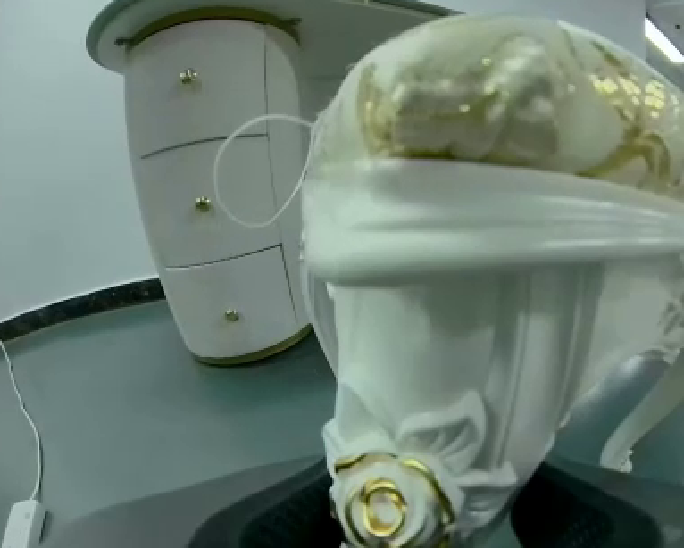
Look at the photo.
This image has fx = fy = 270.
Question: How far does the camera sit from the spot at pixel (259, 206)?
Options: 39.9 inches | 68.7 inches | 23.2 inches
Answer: 23.2 inches

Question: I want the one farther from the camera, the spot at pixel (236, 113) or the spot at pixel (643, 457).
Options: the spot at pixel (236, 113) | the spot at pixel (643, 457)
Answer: the spot at pixel (236, 113)

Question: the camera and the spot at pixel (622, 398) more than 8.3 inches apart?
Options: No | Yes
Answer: Yes

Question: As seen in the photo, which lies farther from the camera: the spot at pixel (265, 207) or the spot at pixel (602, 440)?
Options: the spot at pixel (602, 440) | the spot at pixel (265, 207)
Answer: the spot at pixel (265, 207)

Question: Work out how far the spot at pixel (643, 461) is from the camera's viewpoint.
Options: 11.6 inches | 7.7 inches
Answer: 7.7 inches

